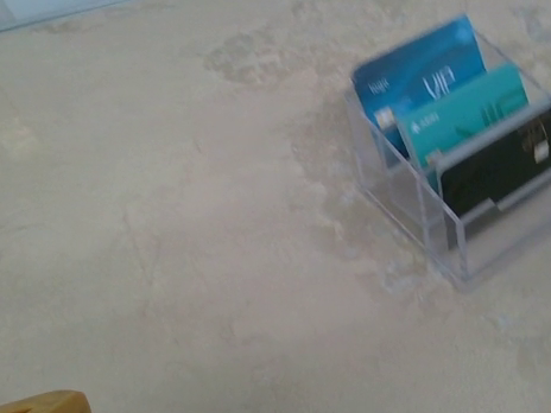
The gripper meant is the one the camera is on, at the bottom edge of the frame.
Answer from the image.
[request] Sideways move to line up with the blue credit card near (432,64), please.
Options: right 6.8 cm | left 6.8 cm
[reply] right 6.8 cm
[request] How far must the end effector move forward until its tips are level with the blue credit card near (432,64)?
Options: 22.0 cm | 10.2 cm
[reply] 22.0 cm
